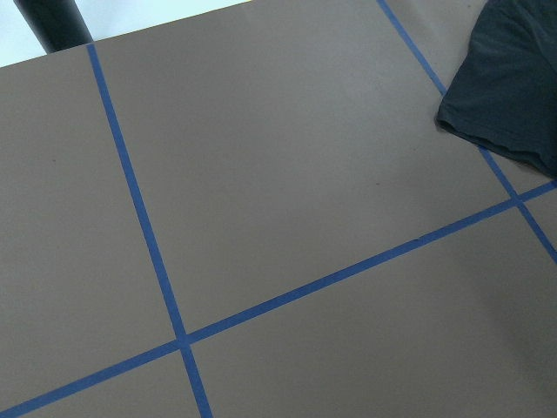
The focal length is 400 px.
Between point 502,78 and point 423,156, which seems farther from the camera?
point 502,78

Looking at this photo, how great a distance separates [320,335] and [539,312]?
0.233 metres

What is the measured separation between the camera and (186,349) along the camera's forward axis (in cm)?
39.3

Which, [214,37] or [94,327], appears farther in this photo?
[214,37]

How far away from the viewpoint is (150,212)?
17.49 inches

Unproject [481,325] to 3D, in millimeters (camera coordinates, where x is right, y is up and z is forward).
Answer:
(208, -117, 415)

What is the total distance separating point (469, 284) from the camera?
0.430 m

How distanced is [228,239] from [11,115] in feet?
1.000

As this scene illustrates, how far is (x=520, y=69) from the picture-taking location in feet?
1.778

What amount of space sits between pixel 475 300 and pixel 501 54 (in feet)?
1.135

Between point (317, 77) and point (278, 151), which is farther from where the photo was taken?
point (317, 77)

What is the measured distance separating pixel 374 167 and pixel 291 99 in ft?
0.444

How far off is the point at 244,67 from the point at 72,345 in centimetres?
37.6

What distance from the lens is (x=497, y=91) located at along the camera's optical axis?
52.5 centimetres

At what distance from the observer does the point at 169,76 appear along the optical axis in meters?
0.513

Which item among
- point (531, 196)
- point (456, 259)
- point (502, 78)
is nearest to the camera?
point (456, 259)

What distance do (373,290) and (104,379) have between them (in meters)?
0.278

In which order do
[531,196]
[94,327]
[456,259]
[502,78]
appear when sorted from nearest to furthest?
[94,327] → [456,259] → [531,196] → [502,78]

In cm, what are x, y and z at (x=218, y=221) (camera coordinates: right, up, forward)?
(-6.7, -1.1, 44.4)

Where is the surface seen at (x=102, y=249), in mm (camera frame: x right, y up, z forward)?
(-186, -40, 426)

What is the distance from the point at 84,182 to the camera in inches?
17.85

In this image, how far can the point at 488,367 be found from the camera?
400 millimetres

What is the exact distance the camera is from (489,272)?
437 millimetres
